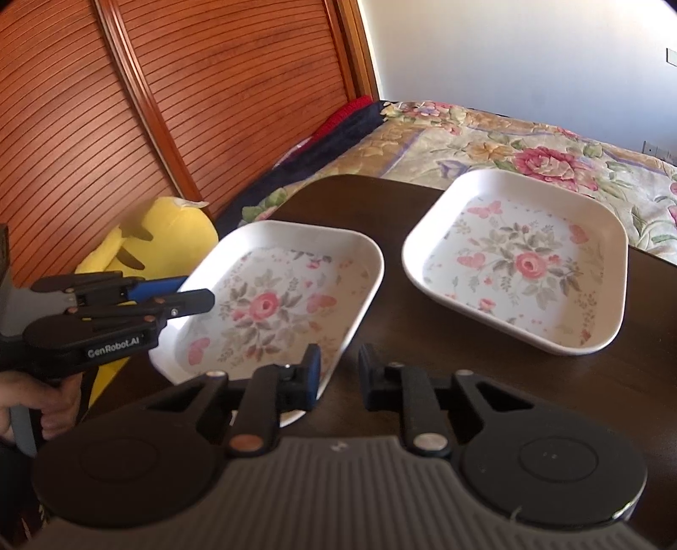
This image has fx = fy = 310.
d(the surface at (364, 414), the surface at (533, 259)) ... 14 cm.
deeper of the surface at (131, 97) and the surface at (364, 414) ... The surface at (131, 97).
viewer distance to the surface at (366, 53) ... 152 cm.
range to the surface at (563, 433) ... 5 cm.
nearer of the surface at (533, 259) and the surface at (97, 226) ... The surface at (533, 259).
